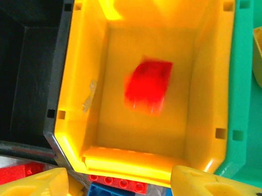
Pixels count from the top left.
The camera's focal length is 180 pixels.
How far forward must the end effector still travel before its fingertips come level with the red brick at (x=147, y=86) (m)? ~0.097 m
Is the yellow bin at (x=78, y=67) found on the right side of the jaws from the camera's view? No
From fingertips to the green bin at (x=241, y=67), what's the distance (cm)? ~10.5 cm
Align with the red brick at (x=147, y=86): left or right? Right
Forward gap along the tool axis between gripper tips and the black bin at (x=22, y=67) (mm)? ~169 mm
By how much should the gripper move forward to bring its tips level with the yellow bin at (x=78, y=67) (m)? ~0.074 m
